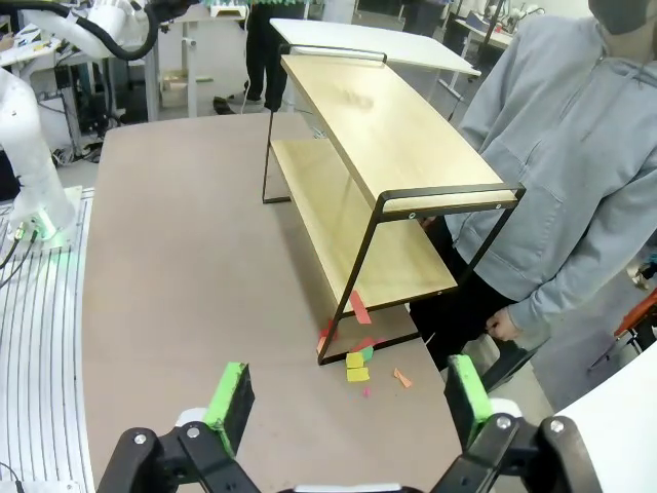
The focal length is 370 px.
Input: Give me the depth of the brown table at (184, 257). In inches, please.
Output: 26.8 in
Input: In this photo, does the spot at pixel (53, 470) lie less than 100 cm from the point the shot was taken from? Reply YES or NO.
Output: YES
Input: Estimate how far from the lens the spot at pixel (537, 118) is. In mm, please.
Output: 580 mm
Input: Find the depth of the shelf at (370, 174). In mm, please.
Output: 378 mm
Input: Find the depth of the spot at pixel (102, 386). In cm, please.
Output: 48.7 cm
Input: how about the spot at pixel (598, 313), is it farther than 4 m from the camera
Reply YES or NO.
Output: NO
